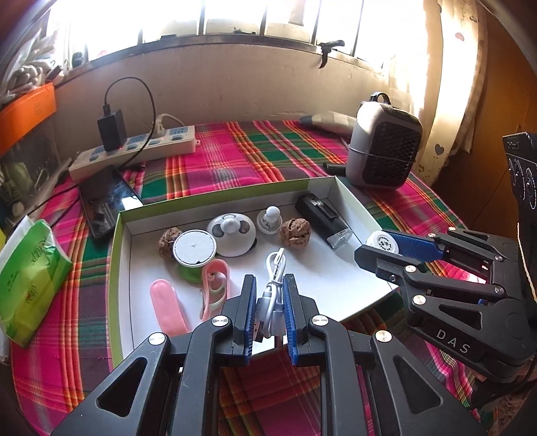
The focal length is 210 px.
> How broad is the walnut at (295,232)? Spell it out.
Three centimetres
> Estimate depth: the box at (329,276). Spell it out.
Eighteen centimetres
